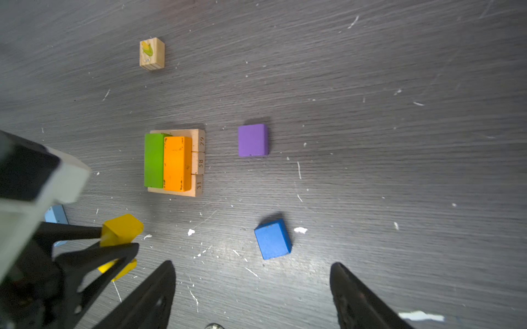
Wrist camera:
**Question:** To stack the small tan cube seen at 152,46 on top of the blue cube seen at 271,234, which way across the picture must the small tan cube seen at 152,46 be moved, left or right?
**Answer:** Right

**Question:** If the small tan cube seen at 152,46 and the blue cube seen at 271,234 were packed in a box in reverse order from how the photo shows them, which side would the small tan cube seen at 152,46 be on, right or left?
**Answer:** Right

**Question:** If the image is turned a quarter turn counterclockwise, does the purple cube seen at 253,146 end up lower or higher than the green brick seen at 154,147?
**Answer:** Higher

**Question:** If this photo were rotated 90 degrees clockwise, would the purple cube seen at 253,146 end up below or above the green brick seen at 154,147?
**Answer:** Below

